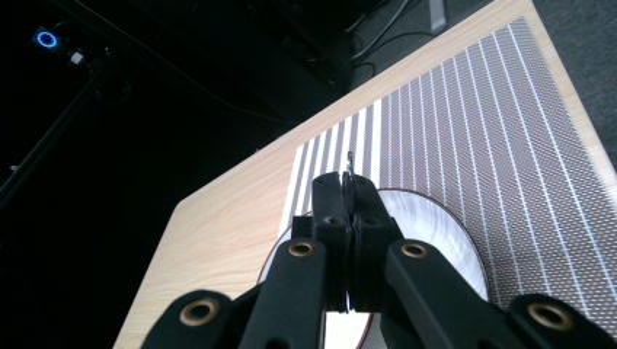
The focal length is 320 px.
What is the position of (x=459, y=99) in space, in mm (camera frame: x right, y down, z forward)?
(137, -68, 287)

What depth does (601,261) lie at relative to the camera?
16.2 cm

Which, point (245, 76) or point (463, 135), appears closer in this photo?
point (463, 135)

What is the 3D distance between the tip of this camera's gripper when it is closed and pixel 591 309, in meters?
0.151

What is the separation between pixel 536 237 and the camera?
0.188 metres

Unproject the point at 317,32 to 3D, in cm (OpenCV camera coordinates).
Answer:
(5.4, -77.7, 173.0)

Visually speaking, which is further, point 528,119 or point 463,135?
point 463,135

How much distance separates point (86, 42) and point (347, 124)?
1383 mm

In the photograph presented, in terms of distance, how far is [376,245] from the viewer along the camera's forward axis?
0.078 m

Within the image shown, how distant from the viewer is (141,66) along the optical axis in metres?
1.355

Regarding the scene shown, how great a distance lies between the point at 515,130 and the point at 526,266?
0.102 metres

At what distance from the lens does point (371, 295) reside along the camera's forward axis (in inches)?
3.18

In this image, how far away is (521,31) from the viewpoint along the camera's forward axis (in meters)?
0.273

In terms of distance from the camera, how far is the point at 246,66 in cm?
149.9

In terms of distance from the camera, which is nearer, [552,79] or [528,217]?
[528,217]

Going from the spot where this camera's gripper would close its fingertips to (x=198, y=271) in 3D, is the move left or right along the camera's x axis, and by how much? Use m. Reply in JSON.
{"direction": "left", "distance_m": 0.188}

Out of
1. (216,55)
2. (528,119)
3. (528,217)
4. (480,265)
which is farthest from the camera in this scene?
(216,55)

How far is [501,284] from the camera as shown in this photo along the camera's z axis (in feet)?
0.620

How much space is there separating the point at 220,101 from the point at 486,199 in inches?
58.40

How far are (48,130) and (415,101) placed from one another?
1.318 m

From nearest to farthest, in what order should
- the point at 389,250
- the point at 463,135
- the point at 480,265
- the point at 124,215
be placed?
the point at 389,250, the point at 480,265, the point at 463,135, the point at 124,215

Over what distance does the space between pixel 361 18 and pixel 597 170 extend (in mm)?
2236

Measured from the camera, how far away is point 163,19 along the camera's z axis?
130.8 cm

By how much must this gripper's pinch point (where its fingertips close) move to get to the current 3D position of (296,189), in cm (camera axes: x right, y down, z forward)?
(-2.4, 1.4, 30.5)

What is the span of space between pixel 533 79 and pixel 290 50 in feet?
4.860

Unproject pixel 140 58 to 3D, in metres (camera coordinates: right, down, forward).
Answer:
(-0.703, -0.485, 1.319)

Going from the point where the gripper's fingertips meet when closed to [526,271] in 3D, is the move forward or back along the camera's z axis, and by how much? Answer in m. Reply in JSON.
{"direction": "forward", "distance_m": 0.070}
